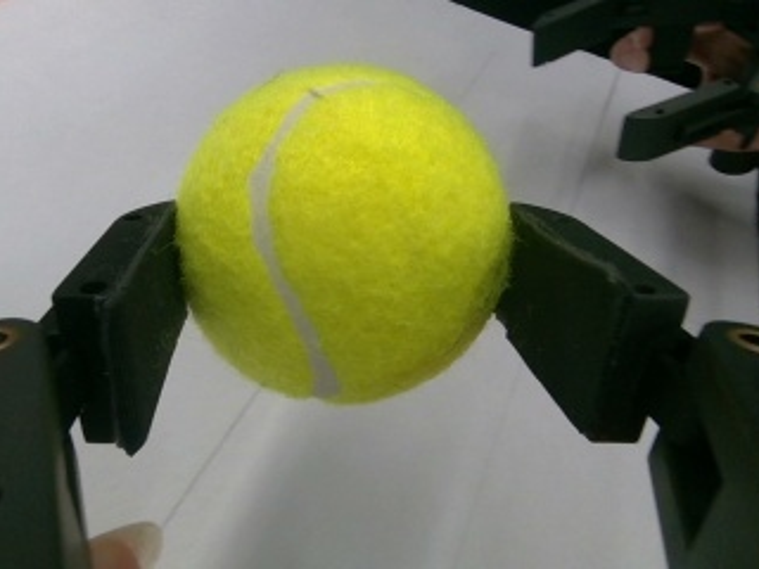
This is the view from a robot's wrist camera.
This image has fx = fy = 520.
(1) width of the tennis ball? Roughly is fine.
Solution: About 5 centimeters.
